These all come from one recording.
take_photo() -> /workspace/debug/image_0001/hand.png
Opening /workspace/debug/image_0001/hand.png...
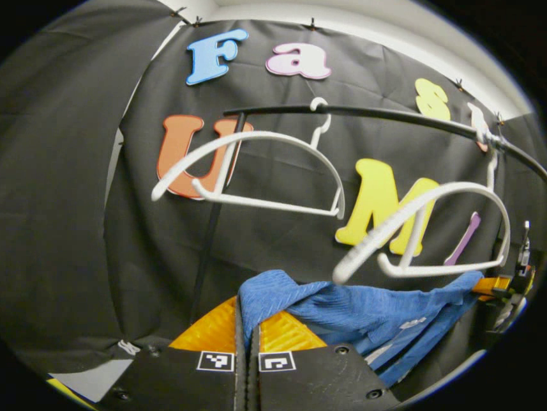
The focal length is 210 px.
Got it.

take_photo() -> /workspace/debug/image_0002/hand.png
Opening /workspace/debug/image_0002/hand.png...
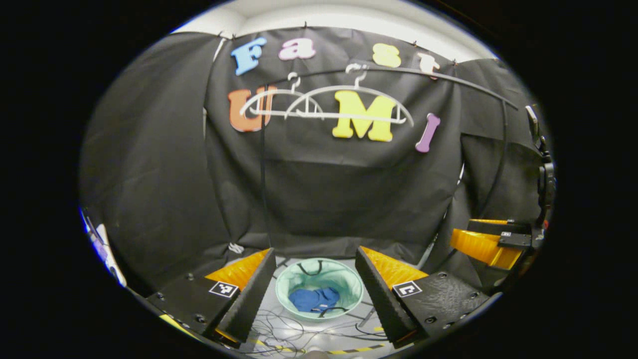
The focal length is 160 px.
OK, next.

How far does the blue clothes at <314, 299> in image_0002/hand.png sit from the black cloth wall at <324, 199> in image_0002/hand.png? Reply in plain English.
My estimate is 65.6 cm.
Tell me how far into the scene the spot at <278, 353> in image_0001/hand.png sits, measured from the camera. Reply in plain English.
It's roughly 6.4 cm from the lens.
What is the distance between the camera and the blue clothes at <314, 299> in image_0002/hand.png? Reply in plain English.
It's about 60.7 cm away.
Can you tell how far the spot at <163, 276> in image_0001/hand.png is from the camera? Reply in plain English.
I'd estimate 60.8 cm.
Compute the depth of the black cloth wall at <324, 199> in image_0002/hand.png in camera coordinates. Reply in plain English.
Roughly 92.7 cm.
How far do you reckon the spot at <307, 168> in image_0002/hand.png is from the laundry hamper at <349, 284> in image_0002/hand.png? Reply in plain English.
That's roughly 68.3 cm.
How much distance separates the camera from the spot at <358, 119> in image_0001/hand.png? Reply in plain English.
It's 54.4 cm away.
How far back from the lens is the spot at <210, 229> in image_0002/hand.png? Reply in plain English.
86.2 cm or so.
